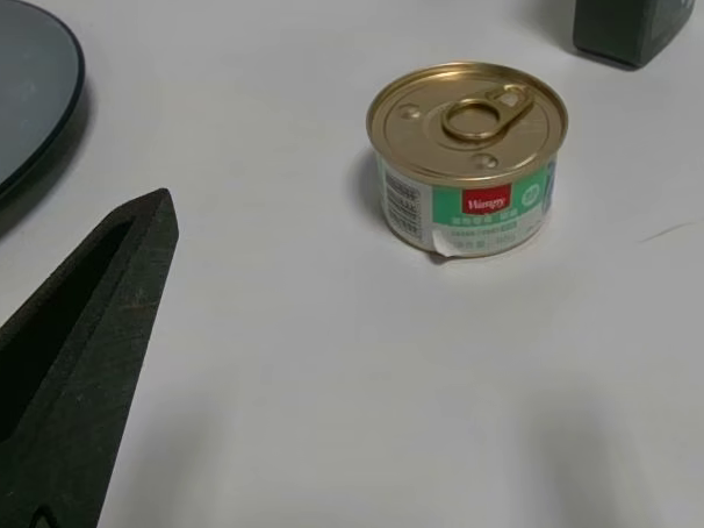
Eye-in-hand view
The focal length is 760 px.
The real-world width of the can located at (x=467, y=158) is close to 62 millimeters.
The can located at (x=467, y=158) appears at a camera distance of 263 millimeters.
